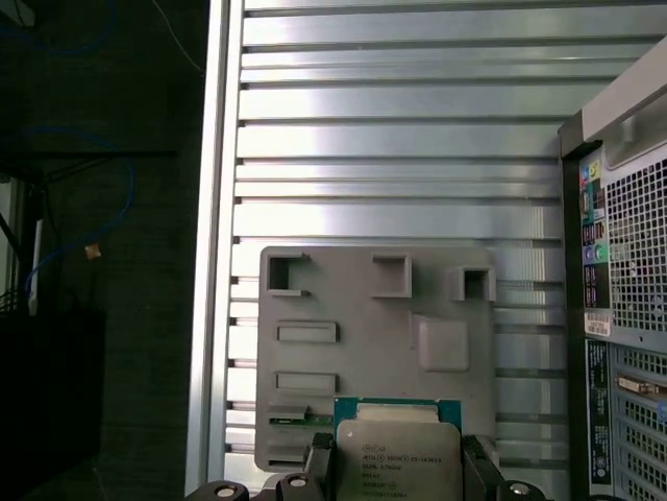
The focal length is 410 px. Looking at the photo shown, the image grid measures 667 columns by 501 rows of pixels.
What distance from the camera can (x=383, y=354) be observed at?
378 mm

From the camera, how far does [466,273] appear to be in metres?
0.358

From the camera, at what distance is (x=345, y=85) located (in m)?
0.413

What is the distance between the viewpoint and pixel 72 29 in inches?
53.78

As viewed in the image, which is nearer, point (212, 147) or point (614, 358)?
point (614, 358)

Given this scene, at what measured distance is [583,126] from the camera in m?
0.334

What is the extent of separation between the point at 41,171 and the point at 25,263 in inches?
11.87

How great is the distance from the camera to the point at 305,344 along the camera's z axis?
384 mm

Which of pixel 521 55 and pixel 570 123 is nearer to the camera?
pixel 570 123

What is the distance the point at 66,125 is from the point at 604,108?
1.522m

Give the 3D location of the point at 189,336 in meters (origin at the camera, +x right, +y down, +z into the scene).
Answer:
(-0.437, 0.244, 1.240)

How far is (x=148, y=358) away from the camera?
1.242 meters

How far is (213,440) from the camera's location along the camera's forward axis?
0.391 meters

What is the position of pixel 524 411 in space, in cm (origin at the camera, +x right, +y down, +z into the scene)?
(17.2, 14.1, 37.0)

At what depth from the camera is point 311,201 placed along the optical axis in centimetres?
40.7

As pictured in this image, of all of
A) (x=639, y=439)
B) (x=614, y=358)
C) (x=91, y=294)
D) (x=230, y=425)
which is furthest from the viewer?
(x=91, y=294)

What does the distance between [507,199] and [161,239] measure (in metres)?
1.135

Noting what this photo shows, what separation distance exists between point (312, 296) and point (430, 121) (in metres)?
0.206

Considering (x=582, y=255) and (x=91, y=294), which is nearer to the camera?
(x=582, y=255)

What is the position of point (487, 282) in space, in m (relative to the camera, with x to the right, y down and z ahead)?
(0.129, 0.022, 0.345)

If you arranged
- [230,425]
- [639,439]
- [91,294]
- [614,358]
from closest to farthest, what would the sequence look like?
[639,439]
[614,358]
[230,425]
[91,294]

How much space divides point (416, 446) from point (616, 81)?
0.300m

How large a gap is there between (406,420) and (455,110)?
348 mm
